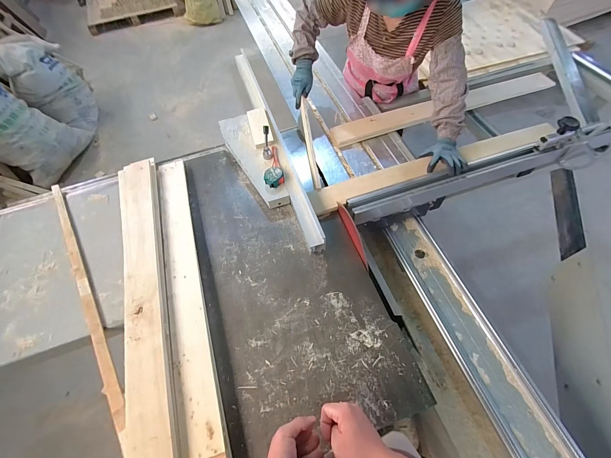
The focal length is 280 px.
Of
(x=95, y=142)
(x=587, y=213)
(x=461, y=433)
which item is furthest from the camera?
(x=587, y=213)

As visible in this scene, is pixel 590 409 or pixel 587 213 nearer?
pixel 590 409

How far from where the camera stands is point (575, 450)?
2.103 ft

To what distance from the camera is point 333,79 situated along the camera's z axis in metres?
1.296

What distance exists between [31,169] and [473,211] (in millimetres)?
2580

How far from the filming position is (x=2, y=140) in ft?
4.351

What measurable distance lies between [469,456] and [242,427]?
573mm

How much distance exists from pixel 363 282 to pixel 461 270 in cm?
134.5

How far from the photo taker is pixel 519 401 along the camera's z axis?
71.9cm

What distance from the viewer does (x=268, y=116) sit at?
1062 mm

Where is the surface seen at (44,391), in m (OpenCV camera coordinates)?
(-1.006, 0.629, 1.096)

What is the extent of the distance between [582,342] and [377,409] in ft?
3.058

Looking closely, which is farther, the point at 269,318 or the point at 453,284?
the point at 453,284

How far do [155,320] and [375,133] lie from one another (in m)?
0.967

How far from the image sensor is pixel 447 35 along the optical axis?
2.957ft

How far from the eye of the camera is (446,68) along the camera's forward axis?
945 mm

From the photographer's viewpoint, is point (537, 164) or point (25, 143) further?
point (25, 143)

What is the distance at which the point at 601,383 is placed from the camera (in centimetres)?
93.8

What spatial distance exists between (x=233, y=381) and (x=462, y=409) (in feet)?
2.015

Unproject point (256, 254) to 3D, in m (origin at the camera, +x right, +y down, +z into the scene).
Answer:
(-0.150, 0.078, 0.865)

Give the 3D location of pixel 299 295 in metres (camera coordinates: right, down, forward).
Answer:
(-0.017, 0.187, 0.794)

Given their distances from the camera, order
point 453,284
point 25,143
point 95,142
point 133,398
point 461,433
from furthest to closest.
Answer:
1. point 95,142
2. point 25,143
3. point 453,284
4. point 461,433
5. point 133,398

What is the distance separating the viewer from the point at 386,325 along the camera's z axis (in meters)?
0.736
